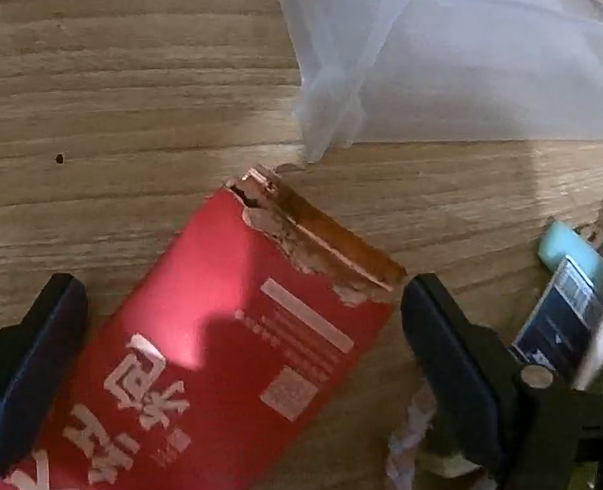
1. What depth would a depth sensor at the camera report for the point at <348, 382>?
13.3 cm
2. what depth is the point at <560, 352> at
13.4 cm
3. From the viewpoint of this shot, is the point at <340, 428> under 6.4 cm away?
No
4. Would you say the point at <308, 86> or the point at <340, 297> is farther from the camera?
The point at <308, 86>
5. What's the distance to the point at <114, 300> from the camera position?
12.3 cm
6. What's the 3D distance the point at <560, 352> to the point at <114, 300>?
13.9 cm
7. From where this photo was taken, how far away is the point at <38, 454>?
8.8 cm
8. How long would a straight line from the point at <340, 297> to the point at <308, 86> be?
8.2 cm
